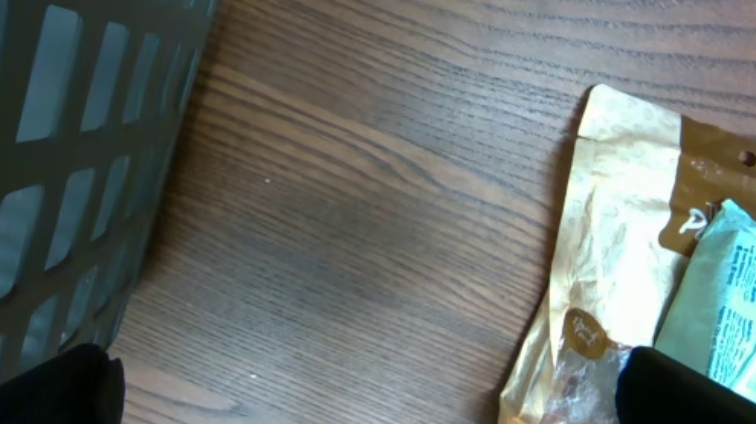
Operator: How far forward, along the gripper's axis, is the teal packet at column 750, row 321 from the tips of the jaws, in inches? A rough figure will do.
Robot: around 3 inches
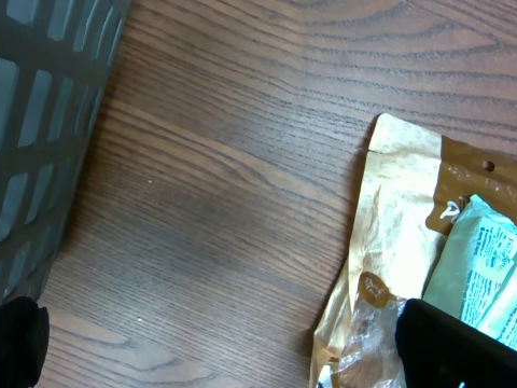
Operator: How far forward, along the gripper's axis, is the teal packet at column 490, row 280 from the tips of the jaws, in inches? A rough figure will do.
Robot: around 3 inches
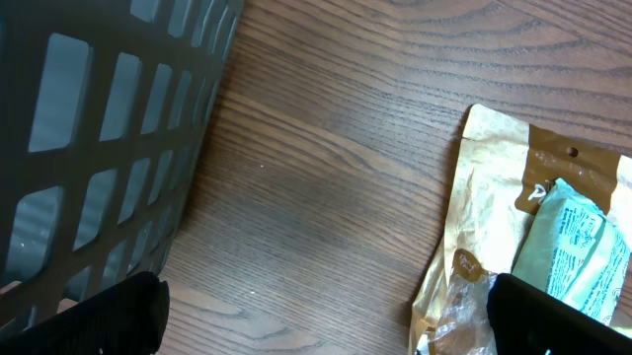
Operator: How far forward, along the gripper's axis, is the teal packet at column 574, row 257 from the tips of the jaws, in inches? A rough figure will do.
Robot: around 3 inches
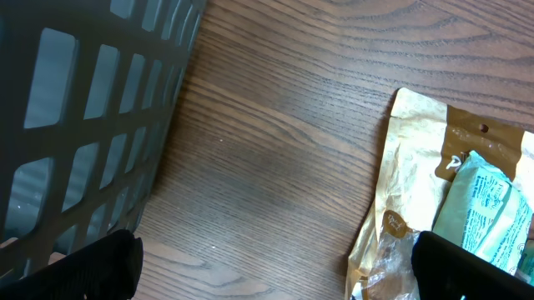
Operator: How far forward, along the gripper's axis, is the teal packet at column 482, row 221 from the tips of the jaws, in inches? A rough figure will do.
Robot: around 3 inches
